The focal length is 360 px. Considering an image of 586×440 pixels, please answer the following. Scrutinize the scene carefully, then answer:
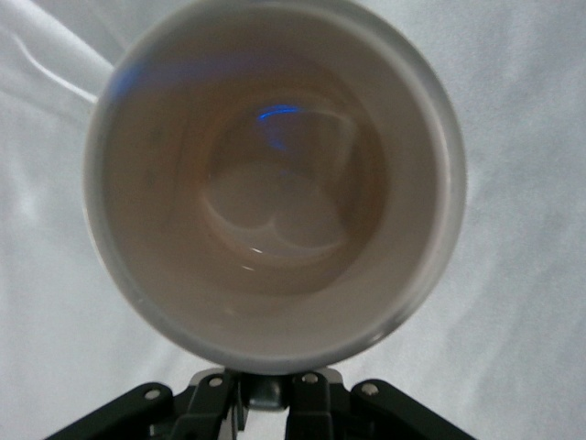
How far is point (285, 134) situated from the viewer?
16.1cm

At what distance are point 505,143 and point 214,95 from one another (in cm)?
15.6

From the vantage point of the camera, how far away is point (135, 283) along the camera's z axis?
9.0 centimetres

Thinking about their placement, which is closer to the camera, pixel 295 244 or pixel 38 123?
pixel 295 244

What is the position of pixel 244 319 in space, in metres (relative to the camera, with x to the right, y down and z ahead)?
(-0.015, 0.030, 0.107)

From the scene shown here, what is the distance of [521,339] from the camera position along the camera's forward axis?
209 mm

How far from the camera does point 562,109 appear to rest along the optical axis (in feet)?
0.612

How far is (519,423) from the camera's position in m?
0.218

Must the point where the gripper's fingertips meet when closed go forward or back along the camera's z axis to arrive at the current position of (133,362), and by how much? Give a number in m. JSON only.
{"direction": "forward", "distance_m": 0.062}

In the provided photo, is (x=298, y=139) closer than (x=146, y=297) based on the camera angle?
No

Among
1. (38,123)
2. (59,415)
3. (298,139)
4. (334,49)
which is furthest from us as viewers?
(59,415)

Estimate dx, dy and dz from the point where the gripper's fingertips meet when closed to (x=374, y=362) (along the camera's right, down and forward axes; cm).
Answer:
(6.0, 2.6, 5.2)

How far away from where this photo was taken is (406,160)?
5.07 inches

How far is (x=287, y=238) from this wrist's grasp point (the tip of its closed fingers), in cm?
5.2

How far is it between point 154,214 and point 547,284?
214 millimetres

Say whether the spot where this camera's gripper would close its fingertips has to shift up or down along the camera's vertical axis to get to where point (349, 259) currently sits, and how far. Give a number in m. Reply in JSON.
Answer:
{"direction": "up", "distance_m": 0.043}

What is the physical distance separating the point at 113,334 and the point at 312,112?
184mm

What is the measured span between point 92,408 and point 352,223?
212 millimetres

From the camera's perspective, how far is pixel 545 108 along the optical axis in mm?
187

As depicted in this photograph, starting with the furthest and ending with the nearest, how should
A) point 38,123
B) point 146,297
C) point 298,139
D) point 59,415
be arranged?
point 59,415
point 38,123
point 298,139
point 146,297

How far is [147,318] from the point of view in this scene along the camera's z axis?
91 mm

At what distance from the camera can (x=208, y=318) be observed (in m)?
0.100

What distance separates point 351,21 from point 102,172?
0.407 feet

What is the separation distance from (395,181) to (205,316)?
3.42 inches

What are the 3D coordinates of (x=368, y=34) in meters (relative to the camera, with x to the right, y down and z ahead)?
(0.033, -0.085, 0.160)

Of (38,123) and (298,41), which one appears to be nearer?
(298,41)

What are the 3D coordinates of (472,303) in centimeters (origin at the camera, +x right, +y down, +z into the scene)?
(10.4, 4.8, 20.7)
